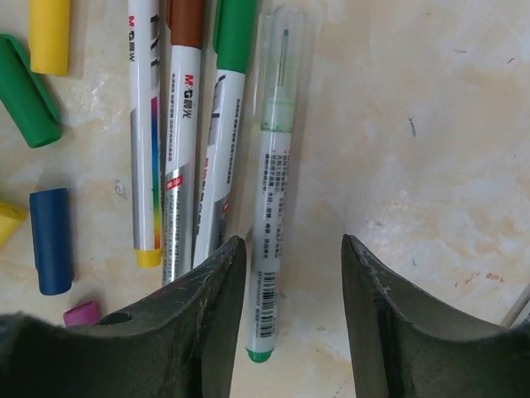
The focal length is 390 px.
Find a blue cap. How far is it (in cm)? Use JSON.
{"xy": [48, 201], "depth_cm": 14.0}
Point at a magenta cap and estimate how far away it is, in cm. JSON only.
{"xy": [83, 314], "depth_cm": 14.9}
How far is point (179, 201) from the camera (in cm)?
14.1
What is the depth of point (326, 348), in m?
0.164
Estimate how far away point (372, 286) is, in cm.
9.4
